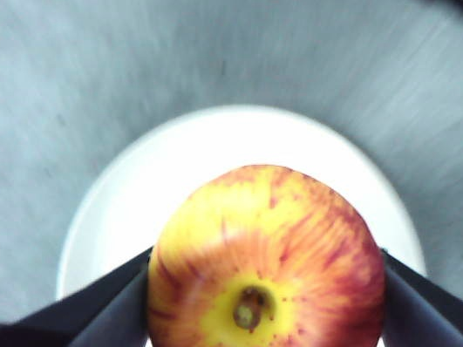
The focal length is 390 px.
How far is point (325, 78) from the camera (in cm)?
25.3
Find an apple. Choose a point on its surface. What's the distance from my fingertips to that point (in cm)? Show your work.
Where the fingertips would meet: at (271, 254), depth: about 13.4 cm
Apple: at (266, 264), depth: about 9.3 cm
Forward = object depth - fingertip depth = 9.3 - 13.4 = -4.1 cm
Right of the fingertips: about -0.1 cm
Down from the fingertips: about -0.6 cm
Straight-line distance = sqrt(forward^2 + right^2 + down^2) = sqrt((-4.1)^2 + (-0.1)^2 + (-0.6)^2) = 4.1 cm
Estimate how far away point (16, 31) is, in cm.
29.9
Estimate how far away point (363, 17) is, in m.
0.257
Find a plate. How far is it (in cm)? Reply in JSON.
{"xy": [122, 214], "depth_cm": 24.8}
